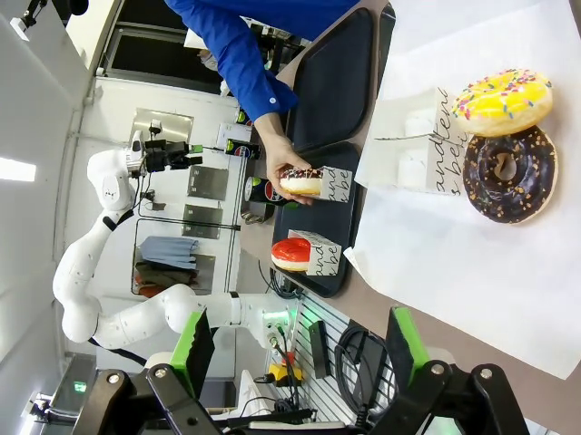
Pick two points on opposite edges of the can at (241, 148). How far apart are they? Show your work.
Real size ≈ 11.2 cm
Edges: (226, 146), (260, 152)
Size in pixels = sqrt((260 - 226)^2 + (152 - 146)^2) = 35 px
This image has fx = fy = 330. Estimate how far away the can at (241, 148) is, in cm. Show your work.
Distance = focal length * real size / size in pixels = 330 * 11.2 / 35 = 105.6 cm
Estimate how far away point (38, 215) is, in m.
2.38
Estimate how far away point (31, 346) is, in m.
2.24
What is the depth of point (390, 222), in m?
0.40
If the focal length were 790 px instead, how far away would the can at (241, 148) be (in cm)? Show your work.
Distance = focal length * real size / size in pixels = 790 * 11.2 / 35 = 252.8 cm
